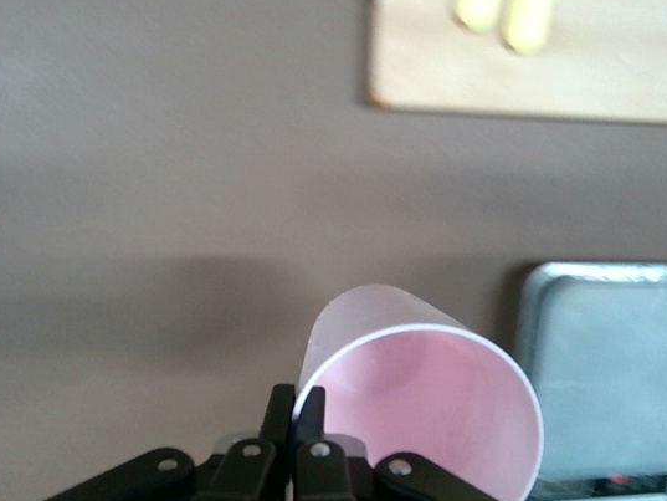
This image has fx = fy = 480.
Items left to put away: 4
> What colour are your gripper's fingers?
My gripper's fingers are black.
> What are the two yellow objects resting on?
A pale, light wood-like board
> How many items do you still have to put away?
4 items
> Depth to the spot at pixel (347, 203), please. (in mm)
approximately 305 mm
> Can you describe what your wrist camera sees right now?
A pink cup is at your black gripper's fingers, above a plain grey surface. A pale board with two yellow, rounded objects on it is at the top right, and a silvery tray-like object is at the lower right.
